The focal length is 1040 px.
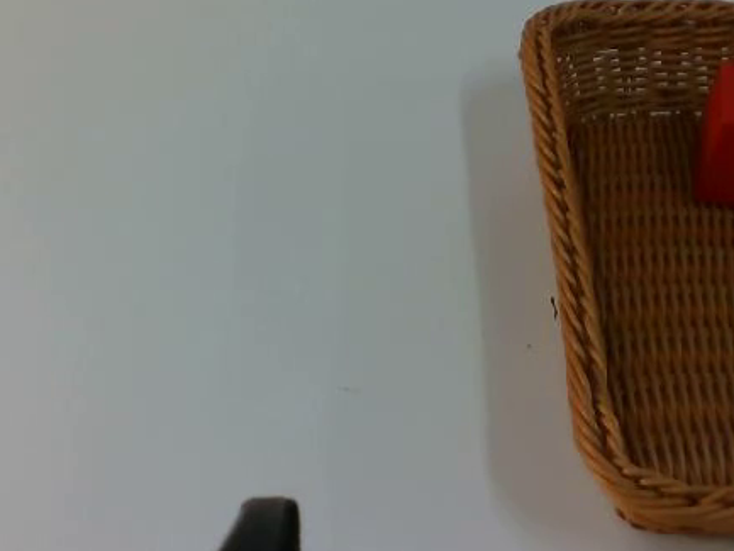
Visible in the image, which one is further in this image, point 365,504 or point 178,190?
point 178,190

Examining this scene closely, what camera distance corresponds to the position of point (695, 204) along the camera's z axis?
0.522 meters

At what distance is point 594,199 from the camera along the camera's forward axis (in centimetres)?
52.5

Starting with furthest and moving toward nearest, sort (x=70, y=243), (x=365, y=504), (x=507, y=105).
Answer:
1. (x=507, y=105)
2. (x=70, y=243)
3. (x=365, y=504)

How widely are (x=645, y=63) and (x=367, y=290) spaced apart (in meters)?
0.194

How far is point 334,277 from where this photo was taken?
20.03 inches

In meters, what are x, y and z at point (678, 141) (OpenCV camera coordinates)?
(0.162, -0.070, 0.552)

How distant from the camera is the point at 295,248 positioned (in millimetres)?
521

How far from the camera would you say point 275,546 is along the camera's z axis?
0.431 feet

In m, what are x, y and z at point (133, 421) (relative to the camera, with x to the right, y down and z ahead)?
(-0.103, 0.064, 0.453)

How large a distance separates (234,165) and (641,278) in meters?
0.219

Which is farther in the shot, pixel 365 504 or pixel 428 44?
pixel 428 44

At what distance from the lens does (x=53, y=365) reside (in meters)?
0.472

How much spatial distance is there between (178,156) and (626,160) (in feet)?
0.776

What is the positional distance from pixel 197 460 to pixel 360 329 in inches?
3.89

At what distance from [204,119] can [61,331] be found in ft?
0.520

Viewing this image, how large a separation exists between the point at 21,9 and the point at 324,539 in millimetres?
406

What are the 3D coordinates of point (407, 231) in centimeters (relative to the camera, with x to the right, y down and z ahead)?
(2.1, -2.2, 52.9)

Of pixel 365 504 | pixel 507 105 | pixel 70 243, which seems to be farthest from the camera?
pixel 507 105

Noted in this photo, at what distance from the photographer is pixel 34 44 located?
62.3cm

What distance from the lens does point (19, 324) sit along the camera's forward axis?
0.487 metres

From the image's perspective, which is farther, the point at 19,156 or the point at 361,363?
the point at 19,156

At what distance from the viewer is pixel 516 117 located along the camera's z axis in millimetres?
586
